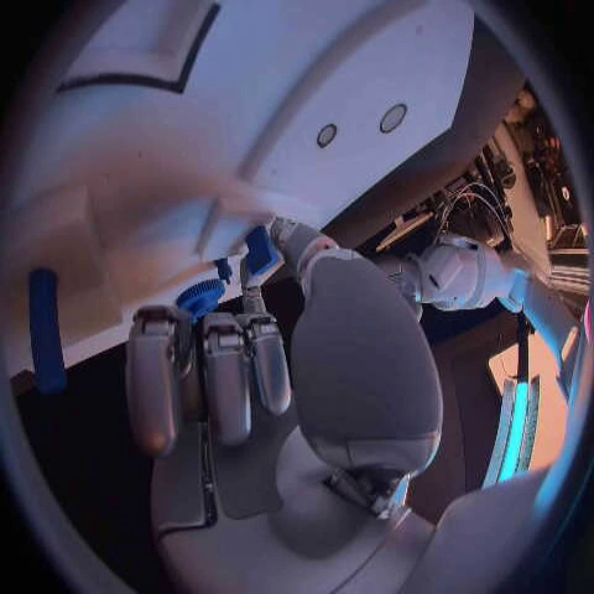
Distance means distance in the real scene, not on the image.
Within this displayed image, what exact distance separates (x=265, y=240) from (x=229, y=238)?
2.6cm

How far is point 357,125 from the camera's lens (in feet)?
0.225

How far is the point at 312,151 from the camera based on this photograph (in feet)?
0.251

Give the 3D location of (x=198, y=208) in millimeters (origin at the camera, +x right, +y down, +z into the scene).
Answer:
(-52, -40, 79)

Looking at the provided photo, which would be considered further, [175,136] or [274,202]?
[274,202]

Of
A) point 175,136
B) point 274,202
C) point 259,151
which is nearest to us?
point 175,136

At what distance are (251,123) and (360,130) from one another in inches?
2.46

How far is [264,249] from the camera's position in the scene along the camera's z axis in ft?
0.386

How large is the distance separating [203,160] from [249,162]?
0.023 metres

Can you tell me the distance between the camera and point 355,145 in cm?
8.5

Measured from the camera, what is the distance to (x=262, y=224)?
12.1 centimetres

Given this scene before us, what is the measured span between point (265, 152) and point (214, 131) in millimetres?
25

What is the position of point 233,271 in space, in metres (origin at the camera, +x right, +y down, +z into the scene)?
(-0.071, -0.025, 0.191)

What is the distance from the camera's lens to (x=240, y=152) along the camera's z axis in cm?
6.4

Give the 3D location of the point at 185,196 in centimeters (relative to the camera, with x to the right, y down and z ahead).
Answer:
(-5.3, -4.0, 6.6)

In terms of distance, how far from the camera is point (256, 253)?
4.76 inches

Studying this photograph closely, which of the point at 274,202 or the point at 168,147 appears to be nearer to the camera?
the point at 168,147

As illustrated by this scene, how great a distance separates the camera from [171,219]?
0.072 m

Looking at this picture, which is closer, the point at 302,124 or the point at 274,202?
the point at 302,124

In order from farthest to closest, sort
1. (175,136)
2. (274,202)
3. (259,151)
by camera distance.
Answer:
(274,202) → (259,151) → (175,136)

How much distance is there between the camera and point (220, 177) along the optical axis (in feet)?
0.231

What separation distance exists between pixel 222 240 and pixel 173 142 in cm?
6.8

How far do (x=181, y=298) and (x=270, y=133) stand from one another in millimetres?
161
